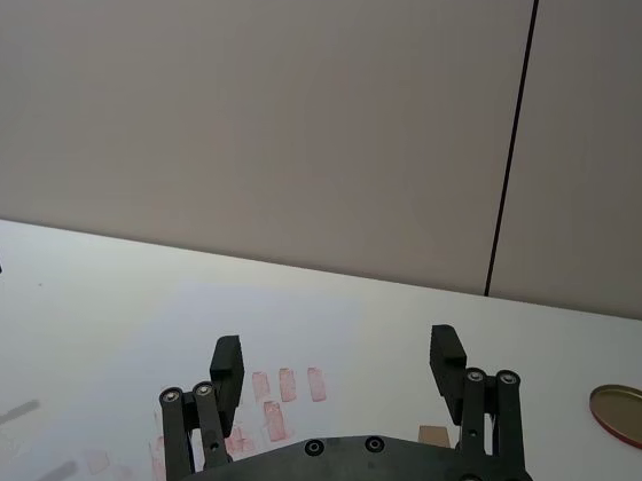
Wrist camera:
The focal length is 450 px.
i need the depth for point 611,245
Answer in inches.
18.0 in
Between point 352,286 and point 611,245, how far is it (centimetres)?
27.6 cm
